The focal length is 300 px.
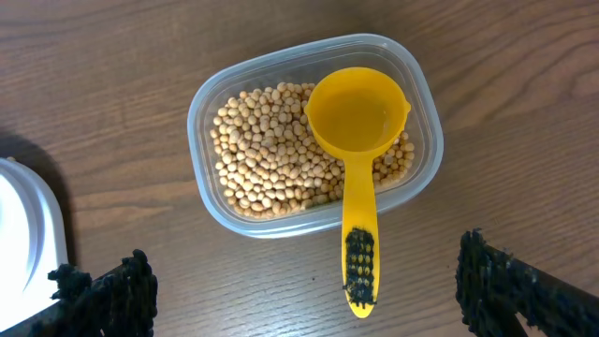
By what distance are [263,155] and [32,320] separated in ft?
0.52

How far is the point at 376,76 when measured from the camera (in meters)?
0.21

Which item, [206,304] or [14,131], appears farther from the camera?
[14,131]

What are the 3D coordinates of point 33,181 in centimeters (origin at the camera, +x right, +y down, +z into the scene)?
(-22.4, 1.2, 25.6)

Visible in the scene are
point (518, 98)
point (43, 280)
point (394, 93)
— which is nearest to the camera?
point (394, 93)

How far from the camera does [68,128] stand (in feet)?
0.93

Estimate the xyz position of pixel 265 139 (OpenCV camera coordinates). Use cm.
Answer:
(-2.2, -1.9, 21.2)

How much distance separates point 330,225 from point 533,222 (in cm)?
18.6

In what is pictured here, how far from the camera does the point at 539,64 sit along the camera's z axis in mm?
271

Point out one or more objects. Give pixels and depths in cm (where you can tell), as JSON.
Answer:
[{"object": "yellow scoop", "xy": [358, 202], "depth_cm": 18.4}, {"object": "clear tub", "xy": [202, 111]}]

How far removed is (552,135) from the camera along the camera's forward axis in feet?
0.85

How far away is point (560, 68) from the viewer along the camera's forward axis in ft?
0.88

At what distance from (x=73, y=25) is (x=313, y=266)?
0.33m

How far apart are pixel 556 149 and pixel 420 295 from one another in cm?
17.1

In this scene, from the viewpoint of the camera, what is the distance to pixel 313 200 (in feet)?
0.71

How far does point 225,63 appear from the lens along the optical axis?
28.5cm

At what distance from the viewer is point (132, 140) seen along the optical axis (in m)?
0.28

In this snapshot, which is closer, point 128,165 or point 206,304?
point 206,304
